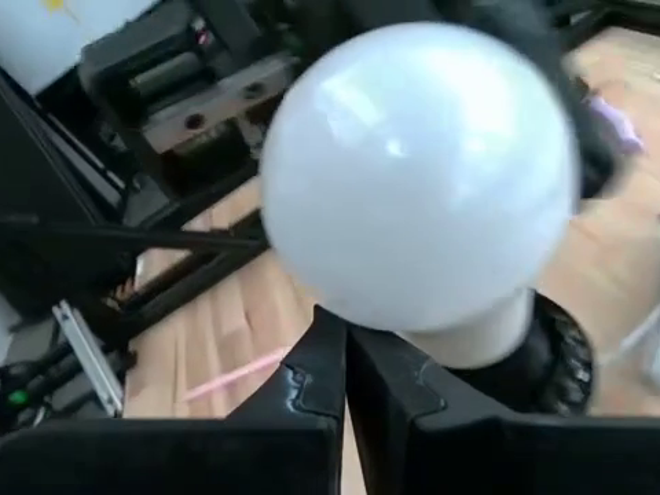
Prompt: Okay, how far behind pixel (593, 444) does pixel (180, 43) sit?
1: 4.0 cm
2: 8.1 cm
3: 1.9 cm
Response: 2

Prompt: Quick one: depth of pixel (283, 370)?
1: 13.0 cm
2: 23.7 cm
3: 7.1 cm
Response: 3

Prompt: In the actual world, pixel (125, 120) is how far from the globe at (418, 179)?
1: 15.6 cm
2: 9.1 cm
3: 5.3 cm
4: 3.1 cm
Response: 2

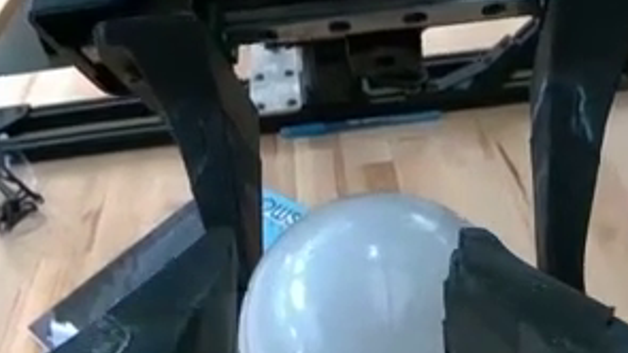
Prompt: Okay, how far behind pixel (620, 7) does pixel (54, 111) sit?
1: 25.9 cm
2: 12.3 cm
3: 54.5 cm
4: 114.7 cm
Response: 3

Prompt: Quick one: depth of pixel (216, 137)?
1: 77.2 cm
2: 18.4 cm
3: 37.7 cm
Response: 2

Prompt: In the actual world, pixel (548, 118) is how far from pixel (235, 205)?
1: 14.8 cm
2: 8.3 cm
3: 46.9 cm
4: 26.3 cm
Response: 2

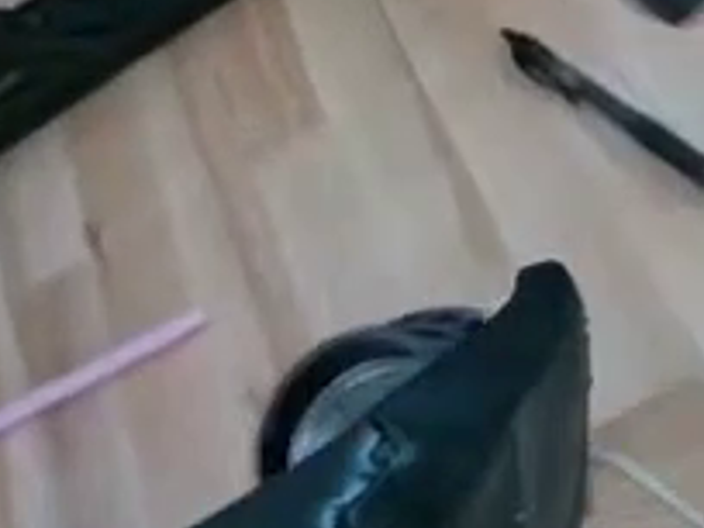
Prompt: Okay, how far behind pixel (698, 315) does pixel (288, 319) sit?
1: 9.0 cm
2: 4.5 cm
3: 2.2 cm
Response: 1

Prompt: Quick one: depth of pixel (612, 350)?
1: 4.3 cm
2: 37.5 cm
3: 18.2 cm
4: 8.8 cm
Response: 2

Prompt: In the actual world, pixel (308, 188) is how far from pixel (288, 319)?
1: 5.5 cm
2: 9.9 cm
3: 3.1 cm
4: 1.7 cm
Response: 1

